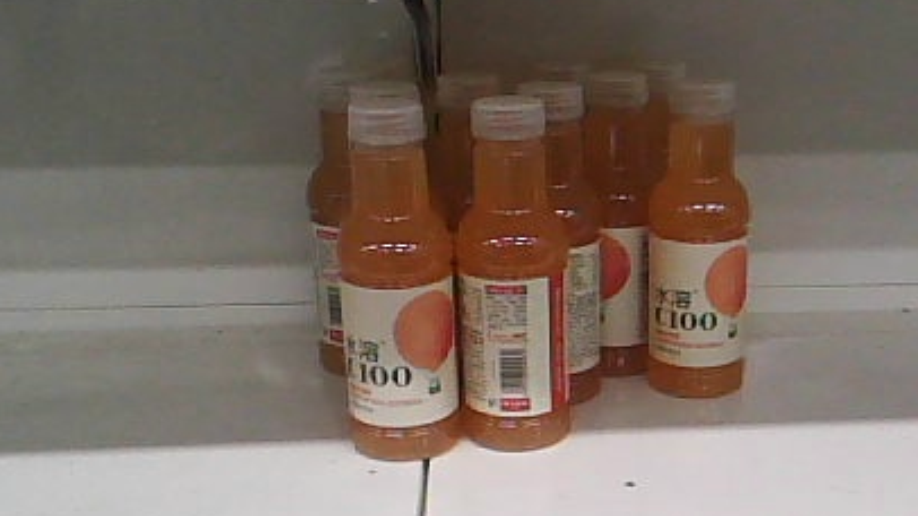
the orange juice bottle at [697, 204] measured width: 2.3 inches
the orange juice bottle at [697, 204] max extent: 7.7 inches
true distance the cap at [507, 118] to the orange juice bottle at [697, 204]: 5.7 inches
